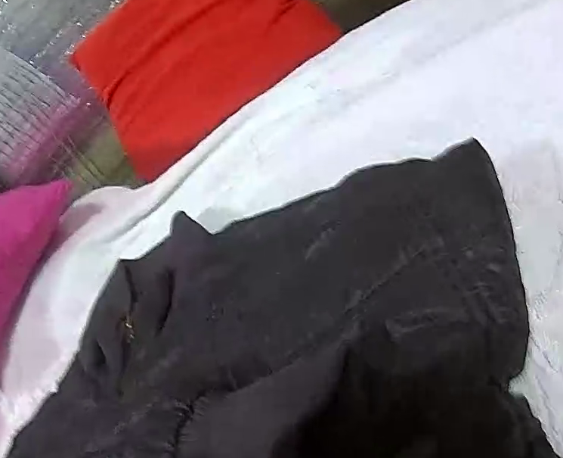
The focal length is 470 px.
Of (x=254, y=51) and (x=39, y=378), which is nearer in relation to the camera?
(x=39, y=378)

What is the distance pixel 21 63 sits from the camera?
0.826 metres

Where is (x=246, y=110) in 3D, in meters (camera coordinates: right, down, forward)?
(-0.044, -0.153, 0.584)

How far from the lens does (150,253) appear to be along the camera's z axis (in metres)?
0.438

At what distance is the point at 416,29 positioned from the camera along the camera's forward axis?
1.476 ft

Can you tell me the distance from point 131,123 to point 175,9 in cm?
21.2

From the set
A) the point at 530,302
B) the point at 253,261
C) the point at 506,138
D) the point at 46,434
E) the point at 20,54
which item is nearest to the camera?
the point at 530,302

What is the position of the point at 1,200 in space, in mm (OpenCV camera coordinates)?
(-408, -64, 597)

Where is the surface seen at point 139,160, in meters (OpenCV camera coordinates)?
(-0.233, -0.120, 0.745)

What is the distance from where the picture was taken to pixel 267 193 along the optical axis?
15.34 inches

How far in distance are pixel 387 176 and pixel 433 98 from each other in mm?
128

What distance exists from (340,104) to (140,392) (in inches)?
11.90

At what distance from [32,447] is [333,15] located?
83.3 cm

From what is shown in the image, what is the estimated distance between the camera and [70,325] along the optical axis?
0.541 meters

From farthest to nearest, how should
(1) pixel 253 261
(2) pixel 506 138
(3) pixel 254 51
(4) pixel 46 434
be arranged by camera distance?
(3) pixel 254 51
(4) pixel 46 434
(1) pixel 253 261
(2) pixel 506 138

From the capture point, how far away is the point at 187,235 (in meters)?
0.393

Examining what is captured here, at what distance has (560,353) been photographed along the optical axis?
0.494ft

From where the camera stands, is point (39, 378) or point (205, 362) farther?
point (39, 378)

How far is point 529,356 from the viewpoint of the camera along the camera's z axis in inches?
6.24

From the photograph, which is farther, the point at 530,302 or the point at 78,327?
the point at 78,327

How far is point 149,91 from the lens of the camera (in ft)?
2.416

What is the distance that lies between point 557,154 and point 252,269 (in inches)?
7.53

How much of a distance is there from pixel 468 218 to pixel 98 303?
0.368 meters
